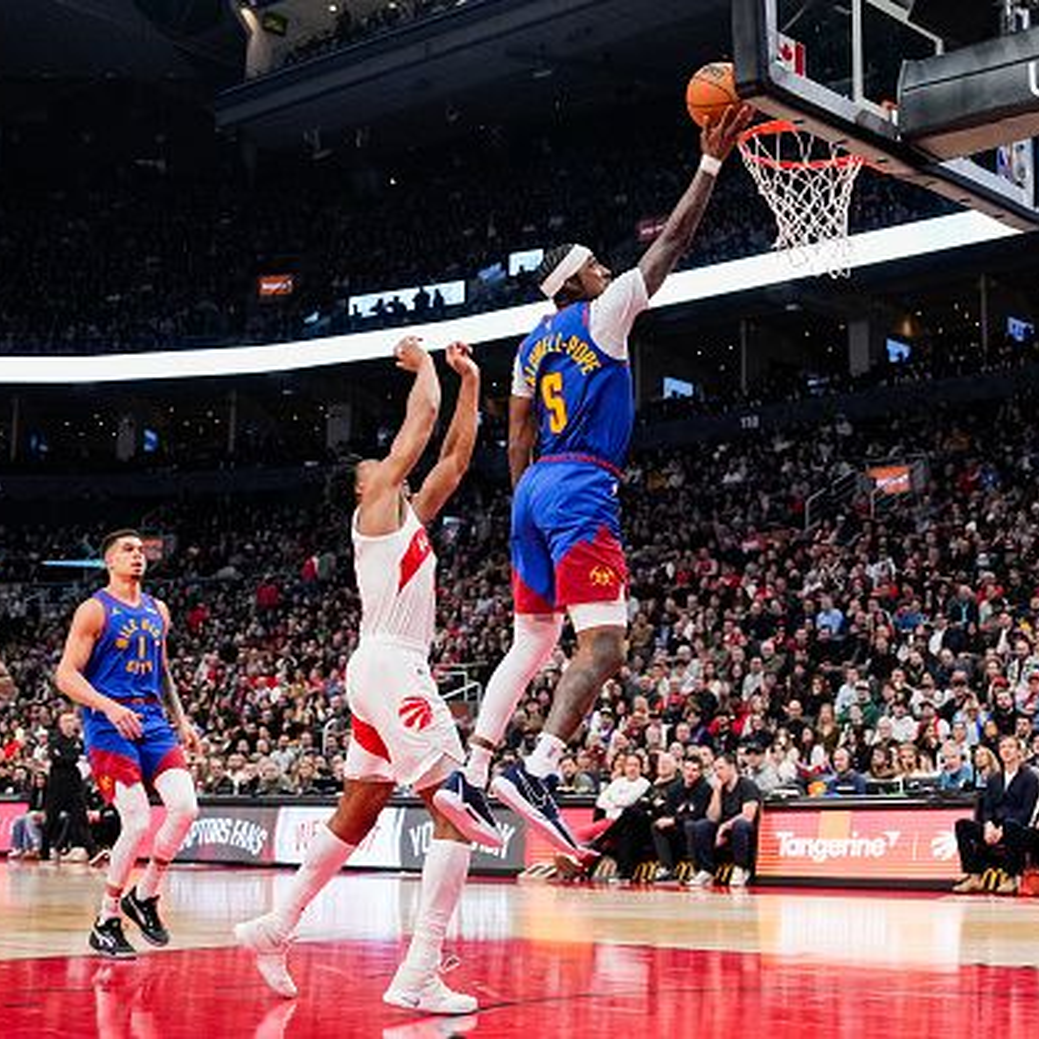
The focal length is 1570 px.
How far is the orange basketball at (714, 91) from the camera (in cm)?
704.3
